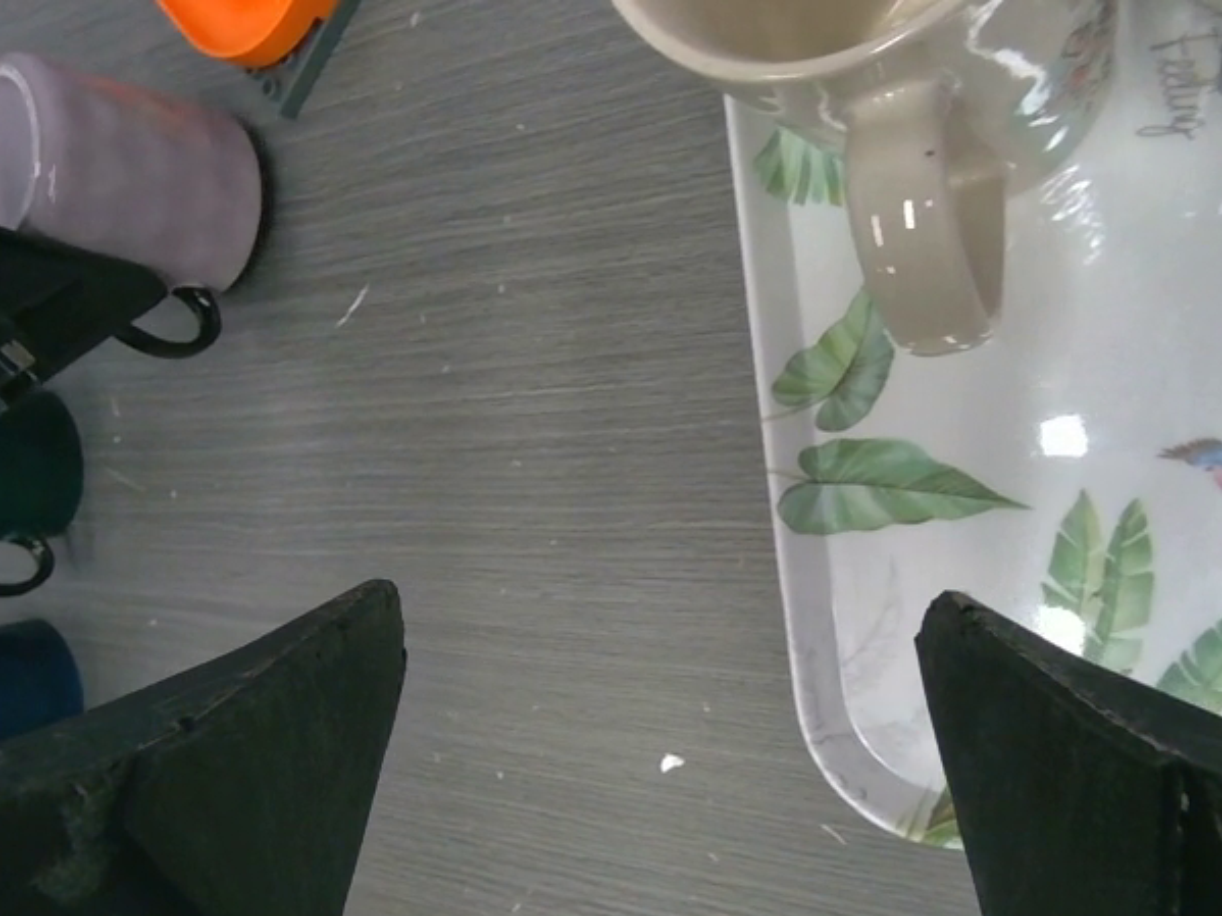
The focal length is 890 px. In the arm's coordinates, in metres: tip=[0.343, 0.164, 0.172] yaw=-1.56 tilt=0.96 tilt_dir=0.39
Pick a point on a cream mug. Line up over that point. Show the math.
Cream mug: at (943, 86)
Where the gripper would land: (888, 553)
Offset right in the image ≈ 0.042 m
Offset up in the image ≈ 0.091 m
Image right, in the arm's axes = (cos(yaw), sin(yaw)) = (cos(-1.56), sin(-1.56)) = (0.011, -1.000)
Image up, in the arm's axes = (-sin(yaw), cos(yaw)) = (1.000, 0.011)
Move = offset right * image right + offset up * image up = 0.042 * (0.011, -1.000) + 0.091 * (1.000, 0.011) = (0.091, -0.041) m
Goal = tip + move = (0.343, 0.164) + (0.091, -0.041) = (0.434, 0.123) m
Length of the move = sqrt(0.091^2 + (-0.041)^2) = 0.100 m
Lined up to begin with (within 0.02 m)? 0.100 >= 0.02, so no
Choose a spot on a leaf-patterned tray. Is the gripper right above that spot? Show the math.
Leaf-patterned tray: at (1218, 474)
Where the gripper would land: (888, 553)
Offset right in the image ≈ 0.092 m
Offset up in the image ≈ 0.024 m
Image right, in the arm's axes = (cos(yaw), sin(yaw)) = (cos(-1.56), sin(-1.56)) = (0.011, -1.000)
Image up, in the arm's axes = (-sin(yaw), cos(yaw)) = (1.000, 0.011)
Move = offset right * image right + offset up * image up = 0.092 * (0.011, -1.000) + 0.024 * (1.000, 0.011) = (0.025, -0.092) m
Goal = tip + move = (0.343, 0.164) + (0.025, -0.092) = (0.368, 0.072) m
Length of the move = sqrt(0.025^2 + (-0.092)^2) = 0.095 m
Lined up (within 0.02 m)? 0.095 >= 0.02, so no
